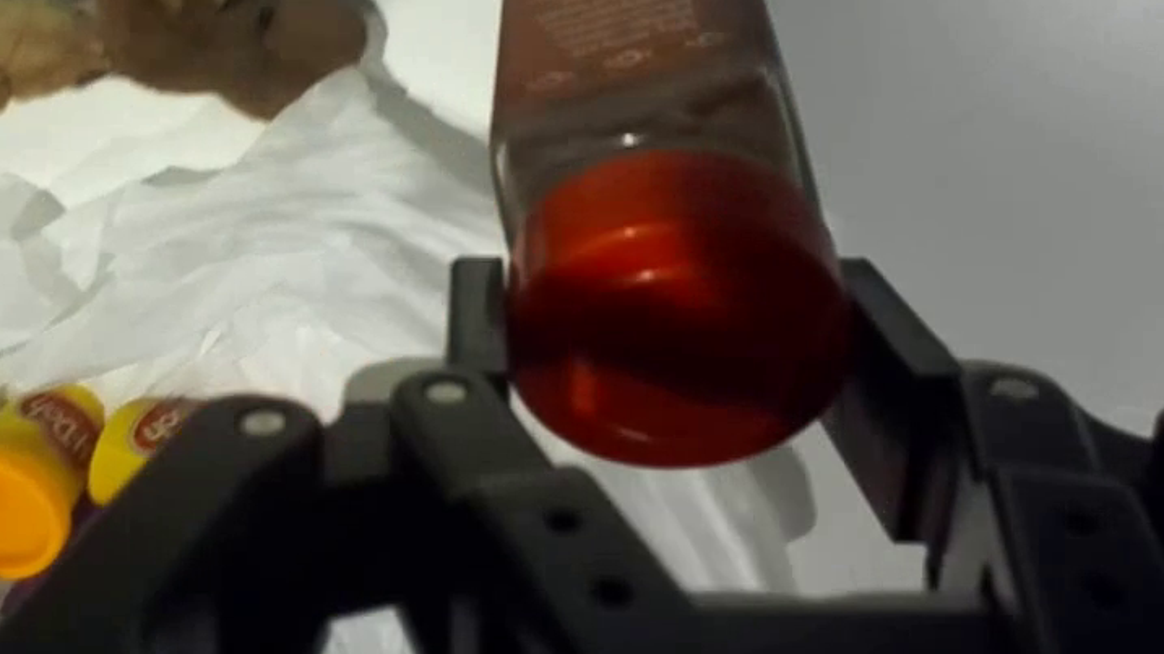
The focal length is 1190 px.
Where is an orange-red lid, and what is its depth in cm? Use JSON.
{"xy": [676, 297], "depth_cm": 15.2}
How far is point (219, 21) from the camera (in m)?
0.31
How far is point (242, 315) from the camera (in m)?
0.40
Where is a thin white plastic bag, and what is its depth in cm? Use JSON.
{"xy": [242, 278], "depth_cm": 37.2}
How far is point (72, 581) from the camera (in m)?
0.10
